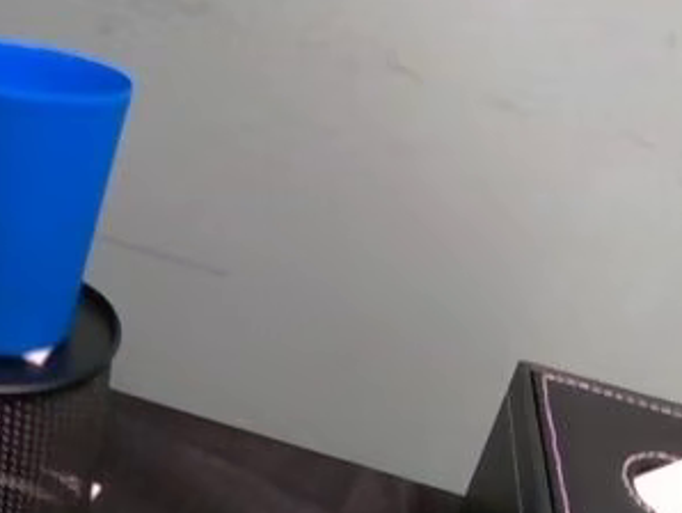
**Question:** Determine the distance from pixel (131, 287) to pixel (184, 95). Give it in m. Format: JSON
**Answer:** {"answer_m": 0.162}

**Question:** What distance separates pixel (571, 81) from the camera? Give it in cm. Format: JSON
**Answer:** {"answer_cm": 60.1}

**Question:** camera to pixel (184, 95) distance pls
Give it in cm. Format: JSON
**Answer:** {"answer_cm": 64.3}

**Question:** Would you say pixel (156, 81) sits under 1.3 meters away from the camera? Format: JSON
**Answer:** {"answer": true}

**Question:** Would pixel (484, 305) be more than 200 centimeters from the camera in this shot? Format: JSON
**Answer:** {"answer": false}

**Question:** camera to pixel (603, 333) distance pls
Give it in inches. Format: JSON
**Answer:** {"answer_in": 26.0}

